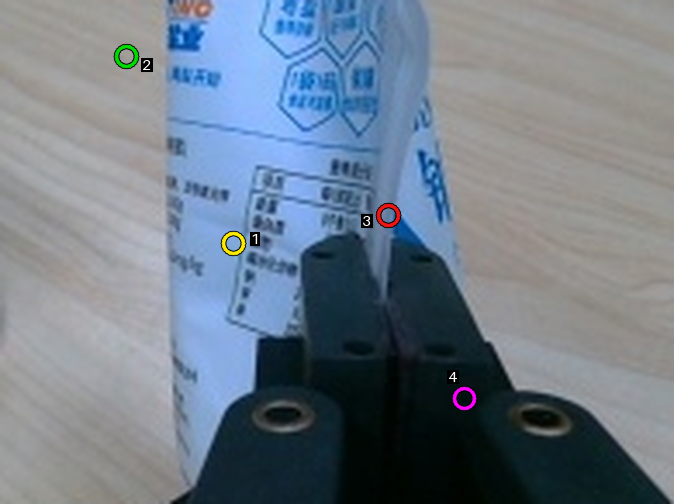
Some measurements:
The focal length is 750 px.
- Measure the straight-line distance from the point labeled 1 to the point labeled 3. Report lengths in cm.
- 4.1 centimetres
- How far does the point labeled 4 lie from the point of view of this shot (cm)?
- 8.0 centimetres
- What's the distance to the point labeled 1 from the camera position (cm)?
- 13.9 centimetres
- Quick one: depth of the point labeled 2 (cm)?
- 31.8 centimetres
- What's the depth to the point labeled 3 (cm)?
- 10.8 centimetres
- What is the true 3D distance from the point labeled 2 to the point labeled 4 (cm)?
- 27.8 centimetres
